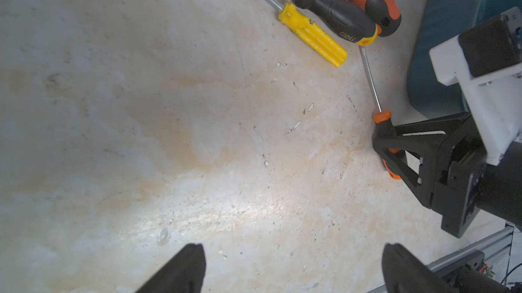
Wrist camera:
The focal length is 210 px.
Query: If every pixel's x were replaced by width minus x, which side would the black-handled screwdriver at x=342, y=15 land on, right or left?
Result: left
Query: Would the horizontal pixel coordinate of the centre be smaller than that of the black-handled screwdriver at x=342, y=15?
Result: yes
